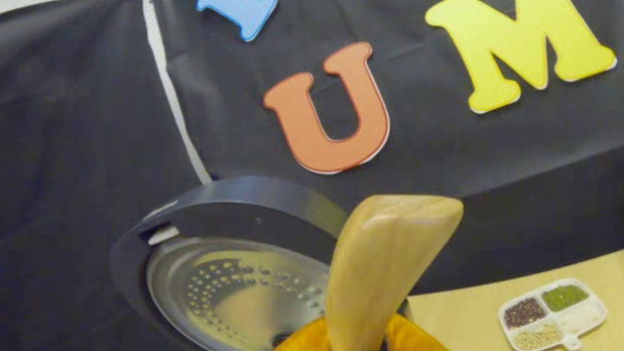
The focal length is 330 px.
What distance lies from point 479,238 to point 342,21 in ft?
2.17

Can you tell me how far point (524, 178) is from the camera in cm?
57.1

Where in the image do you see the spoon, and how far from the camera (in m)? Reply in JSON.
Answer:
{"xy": [388, 267], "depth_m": 0.084}

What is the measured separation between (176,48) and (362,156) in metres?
0.79

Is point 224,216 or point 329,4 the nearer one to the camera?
point 224,216

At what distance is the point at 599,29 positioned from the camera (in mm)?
408

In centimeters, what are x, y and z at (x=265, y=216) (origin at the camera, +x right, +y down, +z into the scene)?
(-2.4, 2.3, 16.1)

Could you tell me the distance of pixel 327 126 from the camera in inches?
30.45

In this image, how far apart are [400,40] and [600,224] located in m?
0.65

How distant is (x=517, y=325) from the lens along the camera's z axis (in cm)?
39.0

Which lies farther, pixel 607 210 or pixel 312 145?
pixel 312 145

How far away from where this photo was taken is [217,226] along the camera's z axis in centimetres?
16.6

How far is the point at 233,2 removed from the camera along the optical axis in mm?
860

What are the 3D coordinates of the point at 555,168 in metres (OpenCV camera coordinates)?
(0.500, -0.020, 0.533)

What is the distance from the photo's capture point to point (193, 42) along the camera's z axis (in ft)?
3.12

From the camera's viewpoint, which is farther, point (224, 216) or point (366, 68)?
point (366, 68)

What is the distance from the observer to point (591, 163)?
1.601ft

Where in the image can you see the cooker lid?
(228, 288)

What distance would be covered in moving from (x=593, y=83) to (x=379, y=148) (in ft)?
1.70
